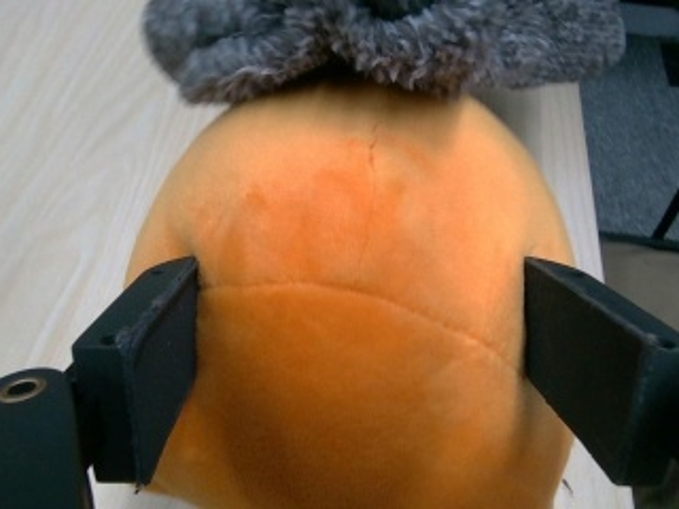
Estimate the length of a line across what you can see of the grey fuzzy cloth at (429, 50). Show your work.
Real span ~ 14.3 cm
Edges: (151, 50), (622, 50)
Span in pixels = 622 - 151 = 471 px
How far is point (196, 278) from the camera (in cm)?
8.8
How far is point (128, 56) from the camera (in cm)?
29.4
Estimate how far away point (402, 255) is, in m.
0.080
